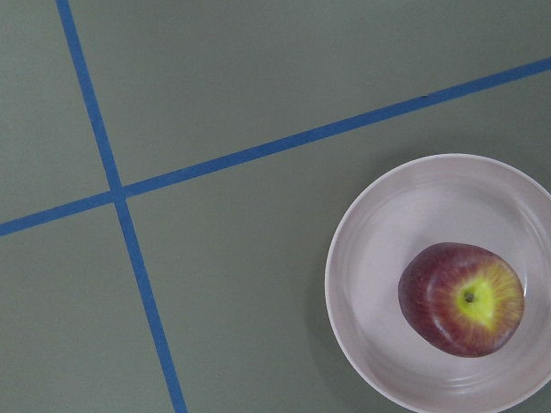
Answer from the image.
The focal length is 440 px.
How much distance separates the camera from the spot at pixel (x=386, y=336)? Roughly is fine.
335 millimeters.
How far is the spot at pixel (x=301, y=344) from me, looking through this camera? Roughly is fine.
345 millimeters.
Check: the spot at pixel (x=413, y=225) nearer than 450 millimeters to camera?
Yes.
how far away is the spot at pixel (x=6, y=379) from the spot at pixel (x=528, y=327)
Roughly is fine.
415 millimeters.
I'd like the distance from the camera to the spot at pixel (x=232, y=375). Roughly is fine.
348 millimeters.
